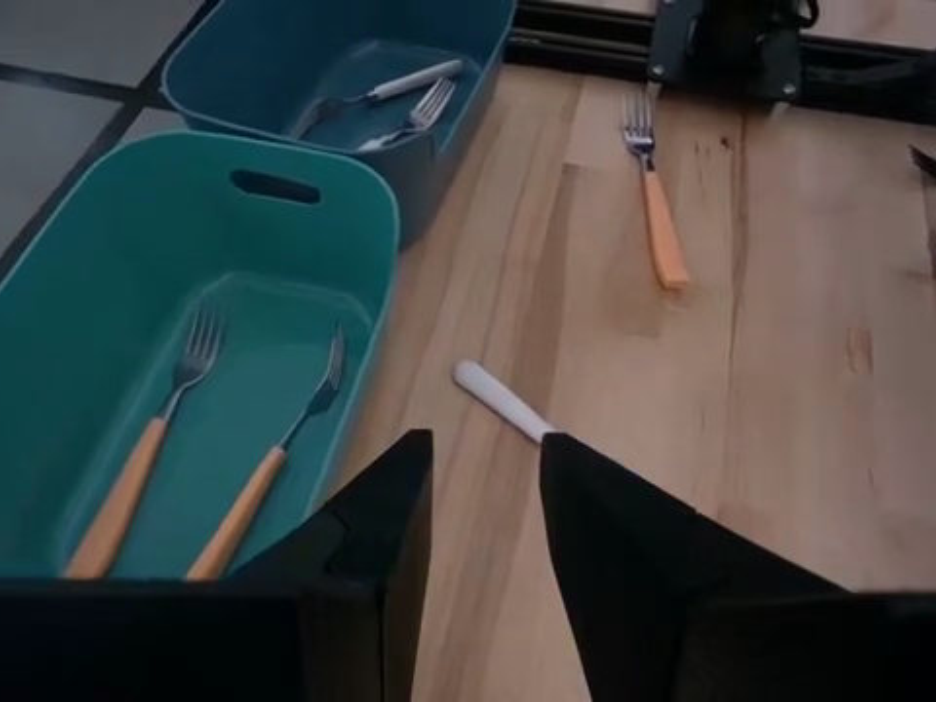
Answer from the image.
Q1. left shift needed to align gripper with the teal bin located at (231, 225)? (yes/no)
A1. yes

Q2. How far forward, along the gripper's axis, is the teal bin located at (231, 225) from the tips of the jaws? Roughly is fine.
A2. about 33 cm

